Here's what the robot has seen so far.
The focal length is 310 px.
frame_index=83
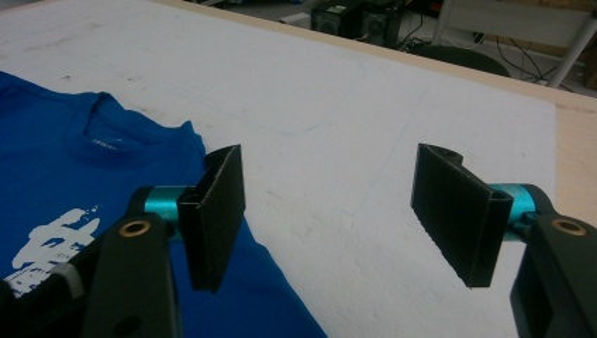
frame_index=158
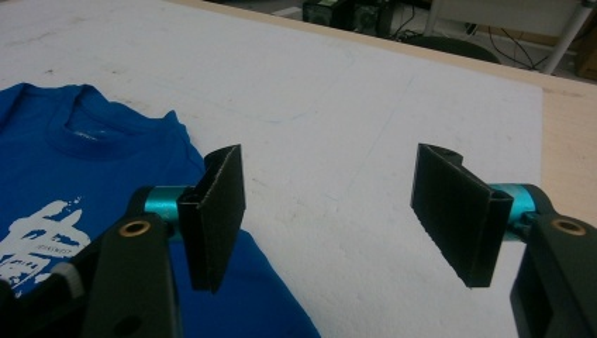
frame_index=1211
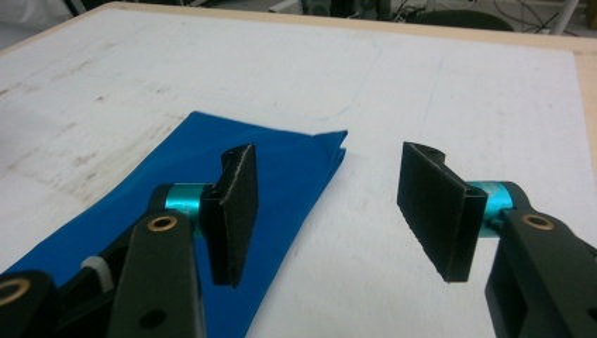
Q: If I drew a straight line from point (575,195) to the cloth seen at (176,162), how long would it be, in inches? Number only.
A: 11.9
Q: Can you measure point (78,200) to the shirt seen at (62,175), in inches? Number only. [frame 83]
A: 1.4
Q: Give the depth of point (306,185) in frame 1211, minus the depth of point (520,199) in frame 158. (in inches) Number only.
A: 6.4
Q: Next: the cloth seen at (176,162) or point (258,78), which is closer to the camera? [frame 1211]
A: cloth seen at (176,162)
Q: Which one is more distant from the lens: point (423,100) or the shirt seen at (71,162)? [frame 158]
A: point (423,100)
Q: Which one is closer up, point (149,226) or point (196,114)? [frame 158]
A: point (149,226)
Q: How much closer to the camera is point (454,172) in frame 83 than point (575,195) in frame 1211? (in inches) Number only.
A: 5.0
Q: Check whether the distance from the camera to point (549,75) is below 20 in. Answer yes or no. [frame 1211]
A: Yes.
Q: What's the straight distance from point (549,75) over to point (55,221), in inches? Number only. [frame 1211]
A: 18.6
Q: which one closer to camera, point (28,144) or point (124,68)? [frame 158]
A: point (28,144)
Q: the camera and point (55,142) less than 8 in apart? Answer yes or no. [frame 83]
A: No.
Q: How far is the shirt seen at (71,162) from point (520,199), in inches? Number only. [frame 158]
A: 11.1
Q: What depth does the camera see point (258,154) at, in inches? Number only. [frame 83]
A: 10.2
